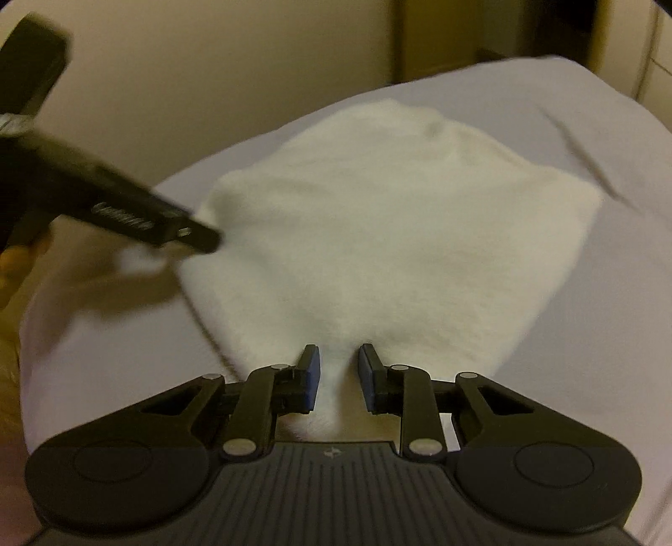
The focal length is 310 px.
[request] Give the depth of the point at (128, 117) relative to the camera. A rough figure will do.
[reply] 68 cm.
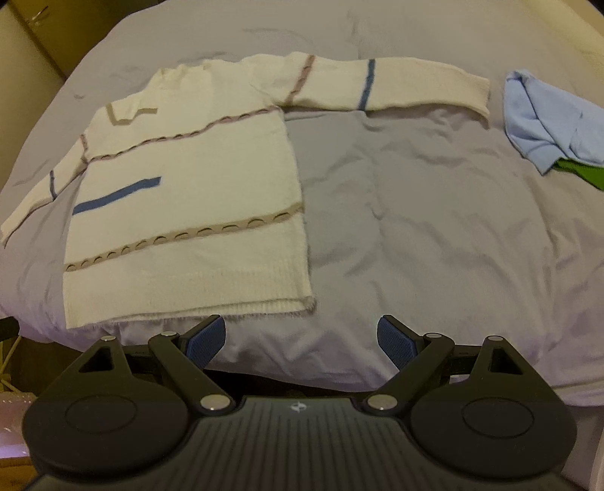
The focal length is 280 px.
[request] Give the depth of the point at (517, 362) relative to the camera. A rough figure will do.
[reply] 6 cm.
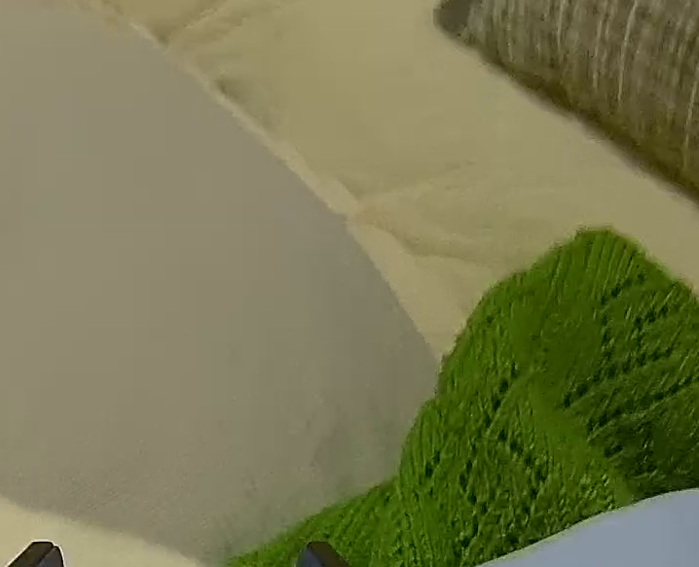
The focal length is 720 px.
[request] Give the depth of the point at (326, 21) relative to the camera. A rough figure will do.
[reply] 35 cm.
